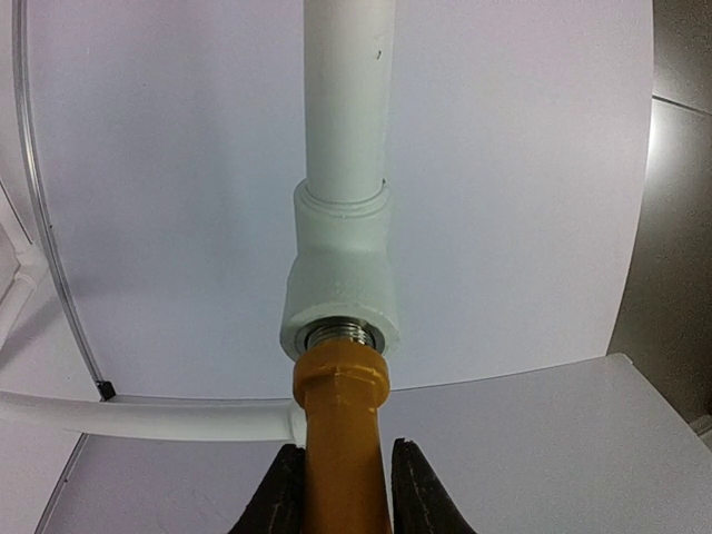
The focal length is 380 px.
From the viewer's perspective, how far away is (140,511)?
0.38 m

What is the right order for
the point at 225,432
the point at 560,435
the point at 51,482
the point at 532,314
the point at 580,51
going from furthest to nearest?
the point at 532,314 > the point at 560,435 > the point at 580,51 > the point at 51,482 > the point at 225,432

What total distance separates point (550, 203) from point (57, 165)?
0.70 meters

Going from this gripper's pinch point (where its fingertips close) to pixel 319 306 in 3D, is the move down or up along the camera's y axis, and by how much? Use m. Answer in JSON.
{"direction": "up", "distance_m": 0.040}

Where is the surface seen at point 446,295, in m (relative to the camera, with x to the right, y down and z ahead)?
(0.142, 0.039, 0.540)

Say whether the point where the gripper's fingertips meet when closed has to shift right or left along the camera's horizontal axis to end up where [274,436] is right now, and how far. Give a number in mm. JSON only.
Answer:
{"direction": "left", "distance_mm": 50}

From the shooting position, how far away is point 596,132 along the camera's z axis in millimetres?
461

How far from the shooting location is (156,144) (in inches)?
16.65

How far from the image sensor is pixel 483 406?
0.56m

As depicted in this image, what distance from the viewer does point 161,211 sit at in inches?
18.06

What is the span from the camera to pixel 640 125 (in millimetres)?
460

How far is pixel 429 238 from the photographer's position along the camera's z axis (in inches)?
19.81

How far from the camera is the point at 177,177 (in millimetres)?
443

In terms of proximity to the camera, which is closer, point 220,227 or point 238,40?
point 238,40

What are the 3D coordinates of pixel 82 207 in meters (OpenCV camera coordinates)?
(-0.368, -0.084, 0.441)

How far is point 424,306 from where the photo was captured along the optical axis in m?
0.54

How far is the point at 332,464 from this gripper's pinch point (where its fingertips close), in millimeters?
18

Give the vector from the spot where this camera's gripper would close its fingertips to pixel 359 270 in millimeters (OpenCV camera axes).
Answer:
(2, -50, 31)

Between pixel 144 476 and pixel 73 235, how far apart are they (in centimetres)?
35.5

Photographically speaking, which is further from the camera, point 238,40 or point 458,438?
point 458,438

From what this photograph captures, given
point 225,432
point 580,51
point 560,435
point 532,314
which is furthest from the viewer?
point 532,314

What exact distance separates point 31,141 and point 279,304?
42.9 centimetres

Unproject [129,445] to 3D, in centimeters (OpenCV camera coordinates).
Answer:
(-32.8, 26.7, 47.0)

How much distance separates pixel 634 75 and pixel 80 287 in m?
0.92

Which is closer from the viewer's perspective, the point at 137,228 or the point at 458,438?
the point at 137,228

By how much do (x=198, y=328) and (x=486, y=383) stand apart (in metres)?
0.47

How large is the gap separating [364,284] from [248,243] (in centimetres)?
39.1
